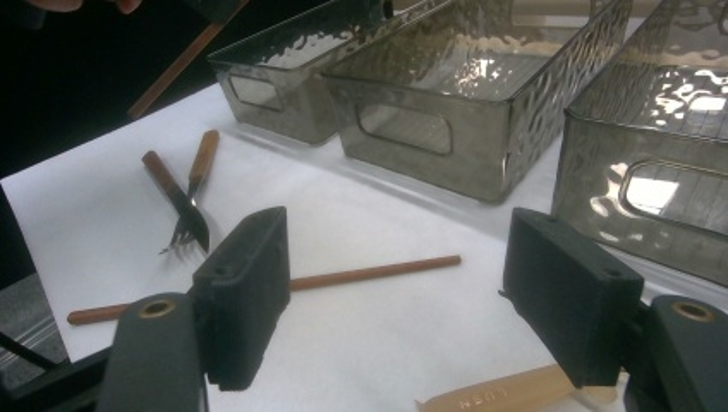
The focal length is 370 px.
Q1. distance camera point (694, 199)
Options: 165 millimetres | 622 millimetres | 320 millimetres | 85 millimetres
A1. 165 millimetres

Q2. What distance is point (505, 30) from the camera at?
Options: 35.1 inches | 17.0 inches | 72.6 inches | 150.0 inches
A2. 17.0 inches

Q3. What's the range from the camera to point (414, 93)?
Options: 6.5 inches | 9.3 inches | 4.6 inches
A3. 9.3 inches

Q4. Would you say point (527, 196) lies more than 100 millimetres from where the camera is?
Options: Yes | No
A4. Yes

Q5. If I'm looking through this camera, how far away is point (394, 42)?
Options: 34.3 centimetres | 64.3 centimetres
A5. 34.3 centimetres

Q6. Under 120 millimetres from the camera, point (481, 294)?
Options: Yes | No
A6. No

